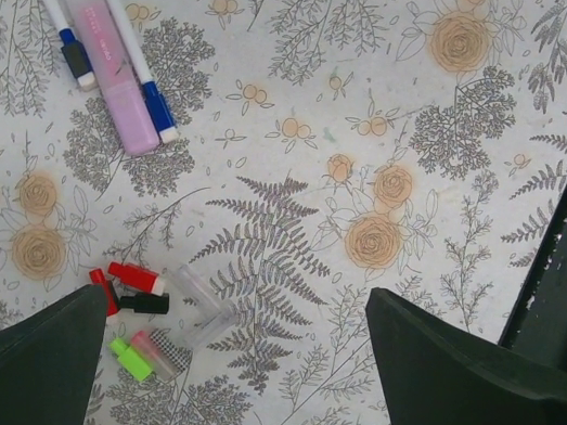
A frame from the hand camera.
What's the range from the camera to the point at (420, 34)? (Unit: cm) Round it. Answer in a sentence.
The scene depth at the point at (420, 34) is 33 cm.

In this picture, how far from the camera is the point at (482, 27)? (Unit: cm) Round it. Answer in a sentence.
From where the picture was taken, the point at (482, 27) is about 33 cm away.

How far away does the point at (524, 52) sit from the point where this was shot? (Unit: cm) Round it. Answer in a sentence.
The range from the camera to the point at (524, 52) is 34 cm.

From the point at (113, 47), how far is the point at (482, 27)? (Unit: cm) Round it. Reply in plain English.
Straight-line distance, the point at (113, 47) to the point at (482, 27): 25 cm.

